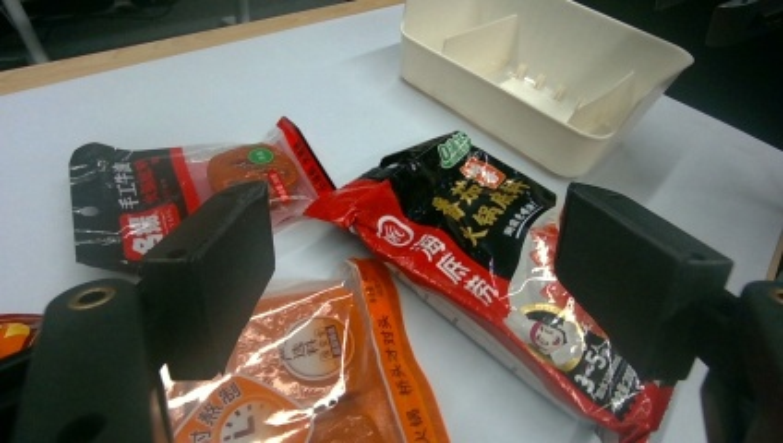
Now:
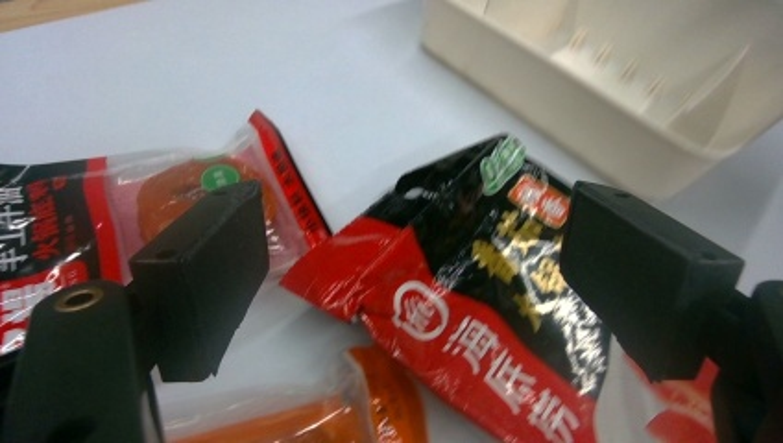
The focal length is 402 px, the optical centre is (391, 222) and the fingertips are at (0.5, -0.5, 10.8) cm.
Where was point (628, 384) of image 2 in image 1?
[531, 274]
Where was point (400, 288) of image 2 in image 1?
[382, 218]
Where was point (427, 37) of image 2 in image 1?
[404, 71]
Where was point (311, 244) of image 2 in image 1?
[321, 194]
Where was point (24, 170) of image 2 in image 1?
[130, 153]
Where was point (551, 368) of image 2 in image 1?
[481, 265]
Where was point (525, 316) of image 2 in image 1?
[467, 238]
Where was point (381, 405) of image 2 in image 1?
[369, 285]
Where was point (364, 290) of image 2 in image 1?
[358, 211]
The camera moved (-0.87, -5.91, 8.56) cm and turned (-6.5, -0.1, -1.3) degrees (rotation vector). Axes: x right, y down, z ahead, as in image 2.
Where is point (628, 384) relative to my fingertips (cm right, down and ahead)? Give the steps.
Match in image 1: (531, 274)
Lens distortion: small
Corrected for the turn = (531, 274) rotated by (6.5, 0.1, 1.3) degrees = (530, 231)
Parallax in y = 231 − 384 = -153 px
Pixels from centre = 231 − 222 = 9 px
Depth = (focal length × move down − pixels from centre × move ahead) ÷ parallax = (402 × (-5.91) − 9 × 8.56) ÷ (-153) = (-2375.82 − 77.04) ÷ (-153) = -2452.86 ÷ (-153) = 16.0 cm
Right of the camera ≈ 9.5 cm
Down from the camera ≈ 6.6 cm
Offset = (right, down, depth) − fingertips = (9.5, 6.6, 16.0) − (0.5, -0.5, 10.8) = (9.0, 7.1, 5.2) cm
Between the fingers? no
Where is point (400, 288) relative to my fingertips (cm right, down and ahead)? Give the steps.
Match in image 1: (382, 218)
Lens distortion: small
Corrected for the turn = (382, 218) rotated by (6.5, 0.1, 1.3) degrees = (383, 172)
Parallax in y = 172 − 288 = -116 px
Pixels from centre = 172 − 222 = -50 px
Depth = (focal length × move down − pixels from centre × move ahead) ÷ parallax = (402 × (-5.91) − (-50) × 8.56) ÷ (-116) = (-2375.82 − (-428)) ÷ (-116) = -1947.82 ÷ (-116) = 16.8 cm
Right of the camera = (x − centre x) × depth ÷ focal length = (400 − 391) × 16.8 ÷ 402 = 0.4 cm
Down from the camera = (y − centre y) × depth ÷ focal length = (288 − 222) × 16.8 ÷ 402 = 2.8 cm
Offset = (right, down, depth) − fingertips = (0.4, 2.8, 16.8) − (0.5, -0.5, 10.8) = (-0.1, 3.3, 6.0) cm
Between the fingers? no
